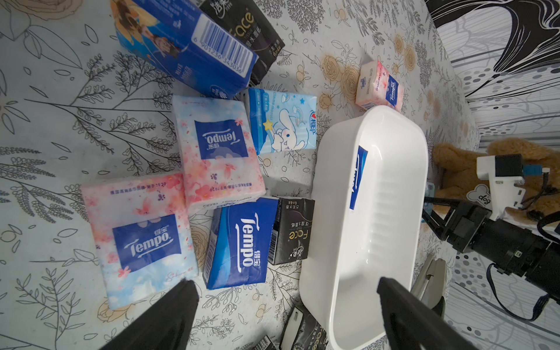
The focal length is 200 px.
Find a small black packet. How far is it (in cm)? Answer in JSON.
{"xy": [294, 214], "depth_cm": 19.7}
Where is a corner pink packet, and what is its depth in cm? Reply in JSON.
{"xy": [380, 90], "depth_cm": 25.3}
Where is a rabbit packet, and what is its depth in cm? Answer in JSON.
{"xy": [283, 118], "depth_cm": 17.5}
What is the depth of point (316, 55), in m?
0.23
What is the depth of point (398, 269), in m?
0.28
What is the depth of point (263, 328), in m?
0.22
